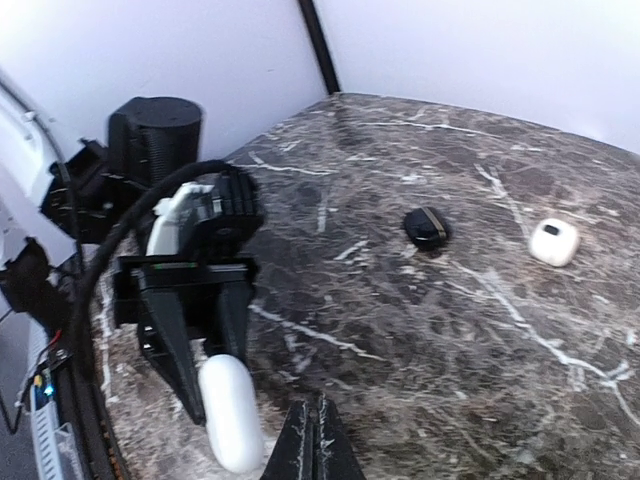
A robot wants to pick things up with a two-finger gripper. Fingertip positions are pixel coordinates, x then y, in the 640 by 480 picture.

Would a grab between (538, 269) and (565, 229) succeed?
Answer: Yes

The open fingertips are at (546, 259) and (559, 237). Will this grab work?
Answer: No

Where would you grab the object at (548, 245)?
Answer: [[518, 228], [591, 268]]

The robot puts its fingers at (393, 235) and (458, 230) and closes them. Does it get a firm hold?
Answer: Yes

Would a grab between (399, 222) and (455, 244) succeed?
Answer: Yes

